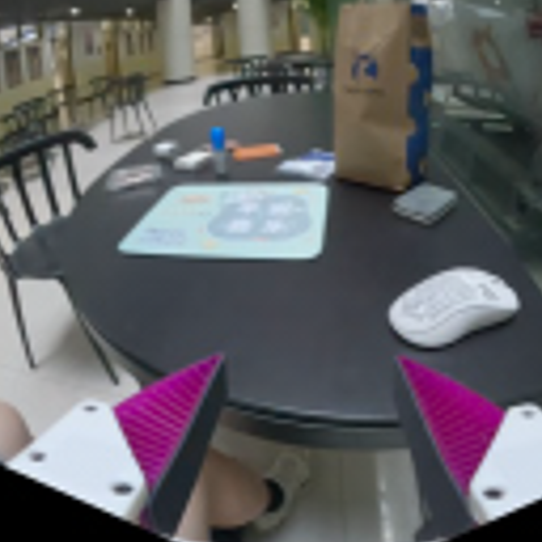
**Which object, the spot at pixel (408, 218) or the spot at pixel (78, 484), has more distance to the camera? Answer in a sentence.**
For the spot at pixel (408, 218) versus the spot at pixel (78, 484), the deeper object is the spot at pixel (408, 218).

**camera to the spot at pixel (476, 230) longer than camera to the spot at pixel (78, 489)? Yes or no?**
yes

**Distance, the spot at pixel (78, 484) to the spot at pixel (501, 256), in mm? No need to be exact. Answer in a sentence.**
Measured point to point, the spot at pixel (78, 484) and the spot at pixel (501, 256) are 236 millimeters apart.

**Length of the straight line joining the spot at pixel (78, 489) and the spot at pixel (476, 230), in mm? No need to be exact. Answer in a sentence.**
Measured in 3D, the distance from the spot at pixel (78, 489) to the spot at pixel (476, 230) is 257 millimeters.

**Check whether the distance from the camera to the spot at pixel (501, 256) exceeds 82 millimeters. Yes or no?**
yes

